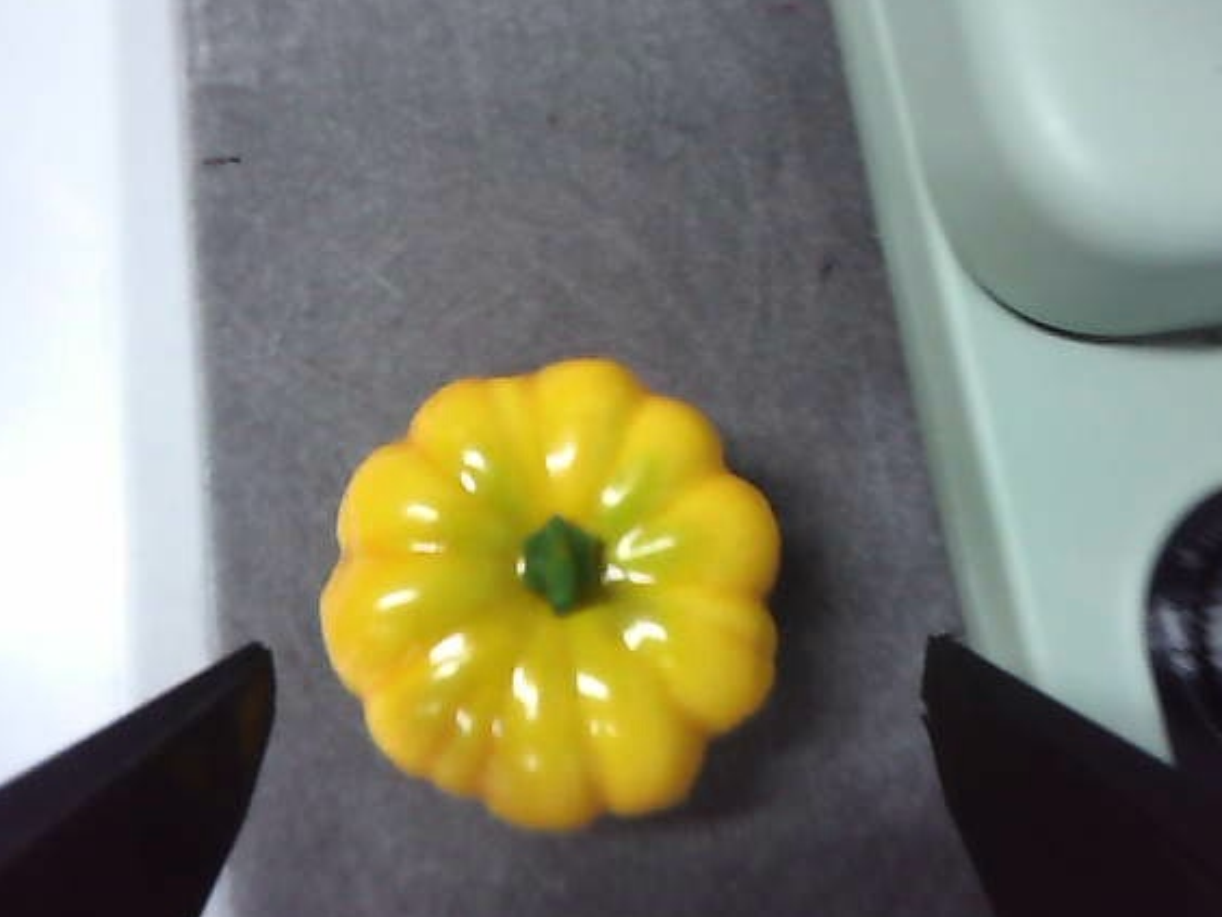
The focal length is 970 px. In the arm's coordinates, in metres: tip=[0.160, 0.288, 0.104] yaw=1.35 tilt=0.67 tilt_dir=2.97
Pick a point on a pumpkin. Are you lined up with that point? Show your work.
Pumpkin: pixel (553, 592)
Going straight down, the gripper lands at: (608, 685)
Error right in the image ≈ -0.009 m
Error up in the image ≈ 0.013 m
Image right, in the arm's axes = (cos(yaw), sin(yaw)) = (cos(1.35), sin(1.35)) = (0.219, 0.976)
Image up, in the arm's axes = (-sin(yaw), cos(yaw)) = (-0.976, 0.219)
Move = error right * image right + error up * image up = -0.009 * (0.219, 0.976) + 0.013 * (-0.976, 0.219) = (-0.015, -0.006) m
Target = tip + move = (0.160, 0.288) + (-0.015, -0.006) = (0.145, 0.282) m
Length of the move = sqrt((-0.015)^2 + (-0.006)^2) = 0.016 m
Lined up (within 0.02 m)? 0.016 < 0.02, so yes
